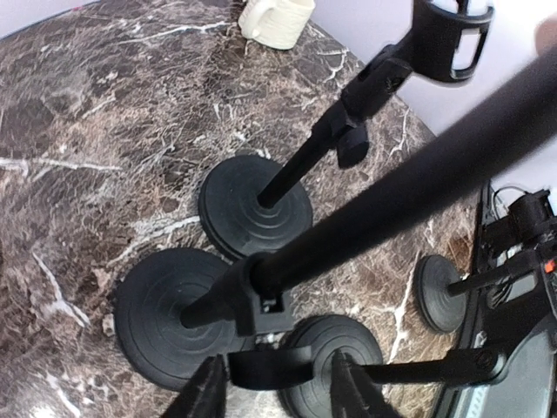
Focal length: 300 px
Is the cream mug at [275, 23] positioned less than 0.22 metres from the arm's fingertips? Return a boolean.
false
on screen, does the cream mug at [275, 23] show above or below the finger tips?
above
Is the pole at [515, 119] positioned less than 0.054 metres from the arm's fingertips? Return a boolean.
false
